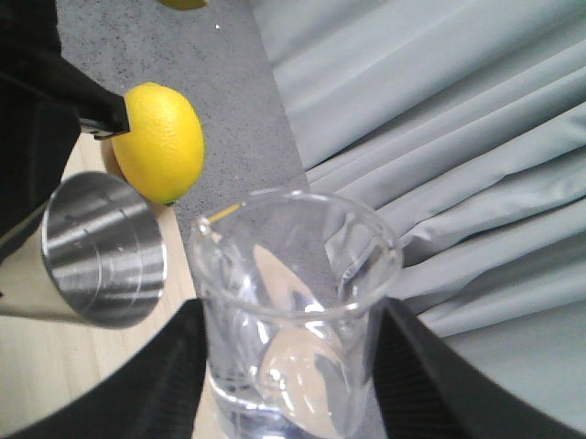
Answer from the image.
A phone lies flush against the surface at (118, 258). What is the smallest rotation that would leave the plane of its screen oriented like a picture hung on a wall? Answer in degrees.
around 30°

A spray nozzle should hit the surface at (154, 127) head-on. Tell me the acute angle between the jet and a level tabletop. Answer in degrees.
around 43°

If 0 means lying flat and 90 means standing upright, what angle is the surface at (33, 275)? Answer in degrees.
around 76°

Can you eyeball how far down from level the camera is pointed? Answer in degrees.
around 24°

